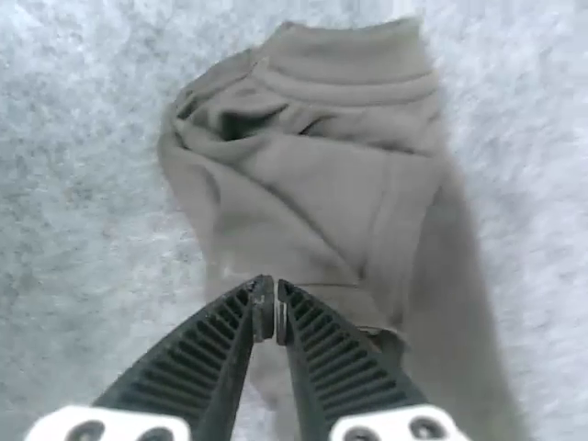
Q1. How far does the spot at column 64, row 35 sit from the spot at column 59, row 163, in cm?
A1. Around 4.9 cm, point to point.

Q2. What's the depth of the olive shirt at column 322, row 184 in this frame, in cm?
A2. 16.9 cm, roughly.

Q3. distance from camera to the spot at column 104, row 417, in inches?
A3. Looks like 2.8 in.

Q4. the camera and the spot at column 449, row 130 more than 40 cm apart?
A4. No

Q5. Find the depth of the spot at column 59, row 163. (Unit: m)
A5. Close to 0.168 m.

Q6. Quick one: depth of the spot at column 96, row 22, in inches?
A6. Approximately 6.1 in.

